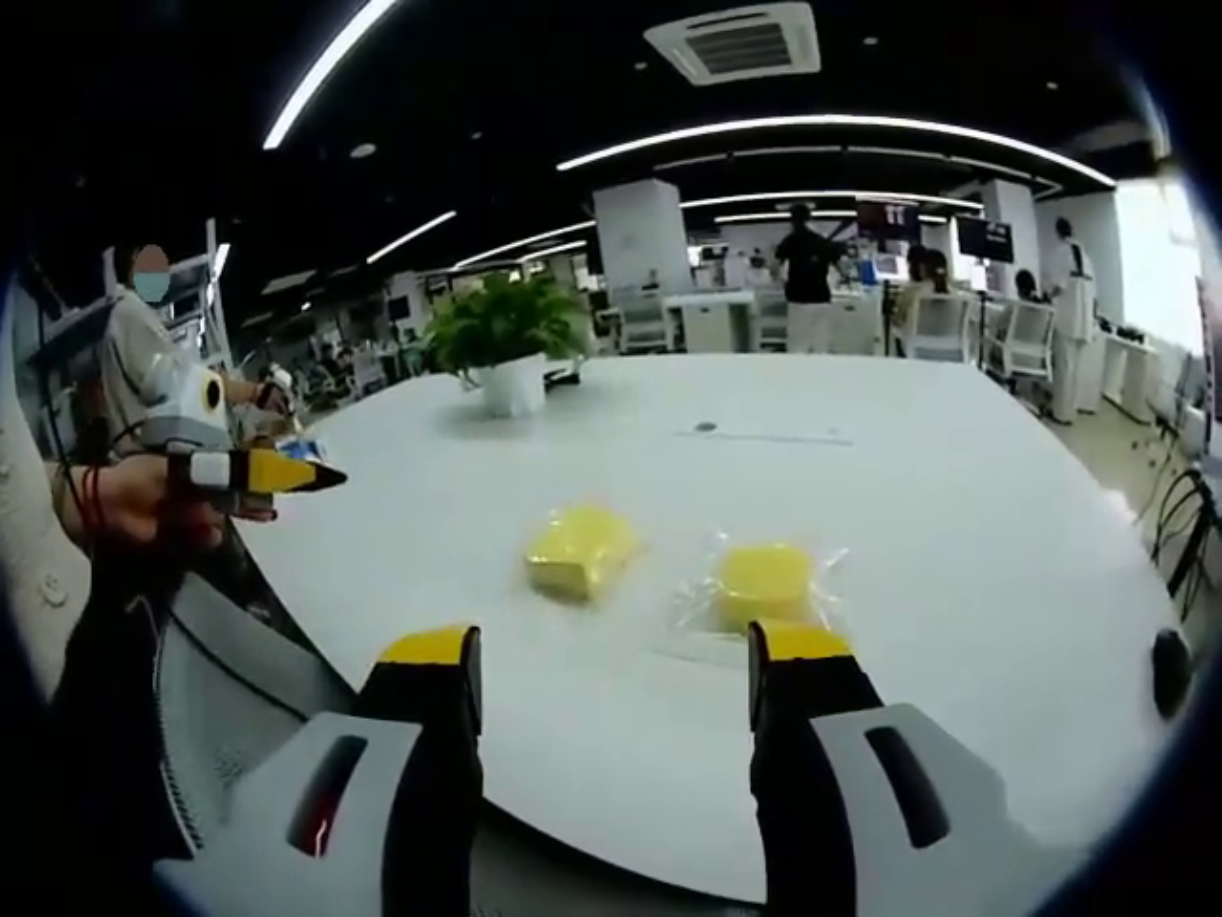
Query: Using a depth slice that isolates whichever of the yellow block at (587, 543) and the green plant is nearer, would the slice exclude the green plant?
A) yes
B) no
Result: A)
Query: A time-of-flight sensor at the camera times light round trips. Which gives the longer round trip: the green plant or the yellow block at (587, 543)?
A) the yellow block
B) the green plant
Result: B)
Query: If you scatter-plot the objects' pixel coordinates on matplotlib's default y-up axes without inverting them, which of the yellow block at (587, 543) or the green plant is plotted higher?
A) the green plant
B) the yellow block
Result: B)
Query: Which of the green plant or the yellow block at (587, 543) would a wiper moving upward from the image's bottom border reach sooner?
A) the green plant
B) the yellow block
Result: B)
